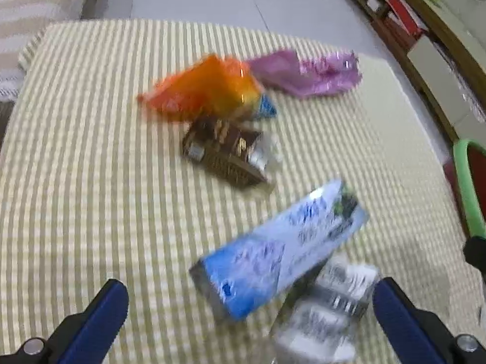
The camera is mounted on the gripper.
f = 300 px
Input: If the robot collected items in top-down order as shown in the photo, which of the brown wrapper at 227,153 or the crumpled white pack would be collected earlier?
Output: the brown wrapper
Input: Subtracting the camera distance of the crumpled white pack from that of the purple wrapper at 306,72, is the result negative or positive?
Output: positive
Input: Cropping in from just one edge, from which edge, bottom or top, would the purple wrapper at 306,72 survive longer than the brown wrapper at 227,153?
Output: bottom
